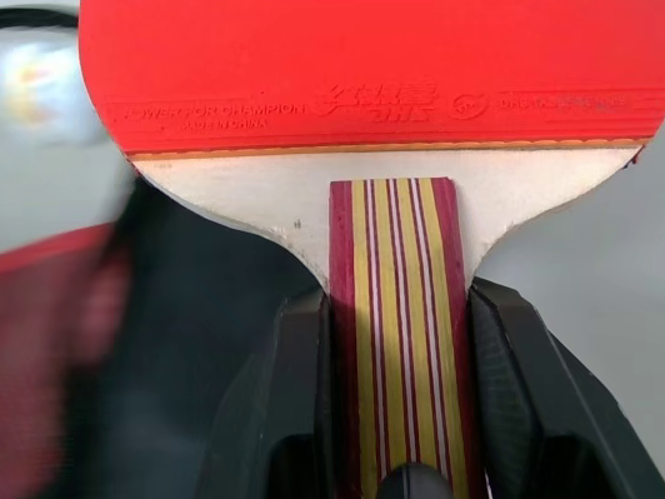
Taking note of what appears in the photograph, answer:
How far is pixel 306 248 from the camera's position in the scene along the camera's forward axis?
9.7cm

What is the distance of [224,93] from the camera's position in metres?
0.109

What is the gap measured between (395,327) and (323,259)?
0.023 m

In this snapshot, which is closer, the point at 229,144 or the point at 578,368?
the point at 578,368

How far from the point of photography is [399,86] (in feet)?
0.353

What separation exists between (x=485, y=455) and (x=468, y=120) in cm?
6.7

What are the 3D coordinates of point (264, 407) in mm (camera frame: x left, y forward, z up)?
(9, 62, -20)

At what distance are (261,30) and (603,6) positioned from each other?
7.9 centimetres

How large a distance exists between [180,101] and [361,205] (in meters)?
0.048

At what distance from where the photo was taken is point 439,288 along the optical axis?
8.2cm

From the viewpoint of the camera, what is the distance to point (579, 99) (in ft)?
0.349

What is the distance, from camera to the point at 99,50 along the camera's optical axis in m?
0.111

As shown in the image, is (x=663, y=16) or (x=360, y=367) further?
(x=663, y=16)

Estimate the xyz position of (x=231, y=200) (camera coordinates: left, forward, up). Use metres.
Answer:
(0.021, 0.103, 0.010)

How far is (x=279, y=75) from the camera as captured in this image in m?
0.109

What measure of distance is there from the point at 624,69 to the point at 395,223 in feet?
0.224

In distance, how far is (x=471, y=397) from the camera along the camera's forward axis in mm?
76

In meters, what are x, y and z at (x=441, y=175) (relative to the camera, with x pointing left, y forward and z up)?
(-0.023, 0.102, 0.015)

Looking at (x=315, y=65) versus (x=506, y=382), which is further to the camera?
(x=315, y=65)

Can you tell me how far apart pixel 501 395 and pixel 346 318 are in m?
0.027

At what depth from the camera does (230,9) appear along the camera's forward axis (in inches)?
4.44
